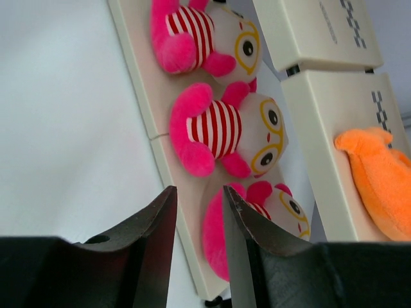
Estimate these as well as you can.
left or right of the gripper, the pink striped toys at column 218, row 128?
right
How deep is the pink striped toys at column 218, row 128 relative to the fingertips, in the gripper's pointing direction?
5.8 inches
